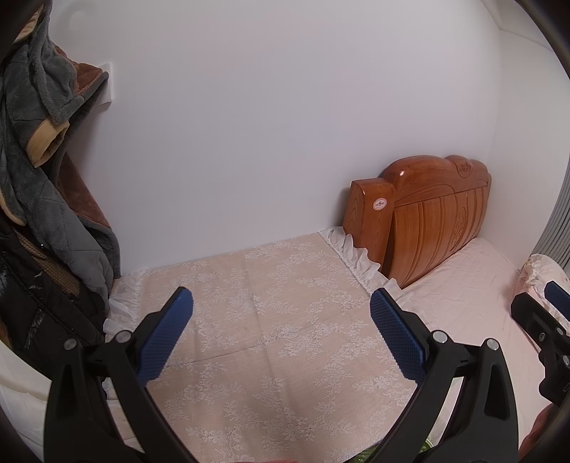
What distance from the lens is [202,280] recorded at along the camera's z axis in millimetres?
534

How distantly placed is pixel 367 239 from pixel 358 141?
0.297m

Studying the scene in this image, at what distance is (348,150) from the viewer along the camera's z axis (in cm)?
58.0

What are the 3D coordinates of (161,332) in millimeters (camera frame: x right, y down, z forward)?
(-50, 42, 75)

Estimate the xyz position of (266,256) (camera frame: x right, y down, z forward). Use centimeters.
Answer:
(-4.0, 7.0, 61.5)

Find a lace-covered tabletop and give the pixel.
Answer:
(270,321)

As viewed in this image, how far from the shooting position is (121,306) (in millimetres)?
417

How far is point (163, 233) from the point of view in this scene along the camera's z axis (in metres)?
0.510

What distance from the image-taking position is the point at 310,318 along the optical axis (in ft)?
1.504

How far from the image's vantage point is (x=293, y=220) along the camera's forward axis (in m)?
0.649

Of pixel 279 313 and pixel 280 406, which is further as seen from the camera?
pixel 279 313

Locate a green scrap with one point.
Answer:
[426, 447]

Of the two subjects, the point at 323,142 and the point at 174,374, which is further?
the point at 323,142

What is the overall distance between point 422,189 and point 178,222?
0.800 metres

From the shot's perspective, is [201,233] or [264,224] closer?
[201,233]

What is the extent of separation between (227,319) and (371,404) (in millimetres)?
350

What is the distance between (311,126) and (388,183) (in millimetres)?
307

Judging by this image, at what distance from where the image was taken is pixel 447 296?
829 mm

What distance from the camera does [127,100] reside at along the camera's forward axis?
0.989ft
